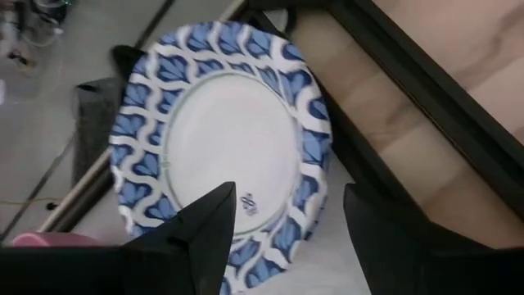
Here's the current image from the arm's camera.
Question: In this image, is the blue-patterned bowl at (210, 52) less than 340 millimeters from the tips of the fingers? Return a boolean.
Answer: True

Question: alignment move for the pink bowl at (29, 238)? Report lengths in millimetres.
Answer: 231 millimeters left / 106 millimeters down

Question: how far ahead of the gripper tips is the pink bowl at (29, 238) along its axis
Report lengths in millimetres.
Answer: About 105 millimeters

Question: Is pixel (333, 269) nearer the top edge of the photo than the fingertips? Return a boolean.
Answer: False

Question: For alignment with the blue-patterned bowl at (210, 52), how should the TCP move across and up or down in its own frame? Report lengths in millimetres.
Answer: 52 millimeters left / 56 millimeters up

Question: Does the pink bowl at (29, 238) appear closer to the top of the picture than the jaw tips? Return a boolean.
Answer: False

